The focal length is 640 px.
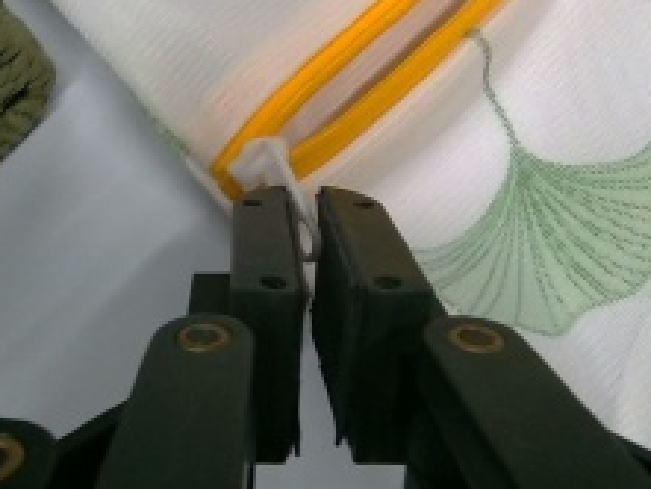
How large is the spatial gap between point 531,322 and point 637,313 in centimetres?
2.0

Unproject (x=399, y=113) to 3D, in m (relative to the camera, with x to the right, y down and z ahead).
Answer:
(0.015, -0.027, 0.132)

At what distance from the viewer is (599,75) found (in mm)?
136

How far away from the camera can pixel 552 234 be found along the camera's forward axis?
13.2cm

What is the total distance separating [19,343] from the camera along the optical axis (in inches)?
4.80

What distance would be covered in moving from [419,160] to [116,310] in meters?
0.068

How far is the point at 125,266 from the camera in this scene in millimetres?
125

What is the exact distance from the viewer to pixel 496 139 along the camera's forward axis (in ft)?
0.438

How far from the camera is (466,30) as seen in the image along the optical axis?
133 millimetres

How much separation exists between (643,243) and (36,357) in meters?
0.121

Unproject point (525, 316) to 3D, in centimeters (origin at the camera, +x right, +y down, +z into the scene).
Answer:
(3.8, 1.4, 12.8)

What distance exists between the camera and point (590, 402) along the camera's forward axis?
0.128m

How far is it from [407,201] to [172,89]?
5.2 cm

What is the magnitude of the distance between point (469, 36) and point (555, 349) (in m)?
0.064

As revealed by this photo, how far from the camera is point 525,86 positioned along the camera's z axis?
135 mm

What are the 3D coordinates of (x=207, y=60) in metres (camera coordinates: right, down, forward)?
(-0.023, -0.036, 0.123)

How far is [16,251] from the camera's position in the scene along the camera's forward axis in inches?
4.88

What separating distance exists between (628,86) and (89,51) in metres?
0.111
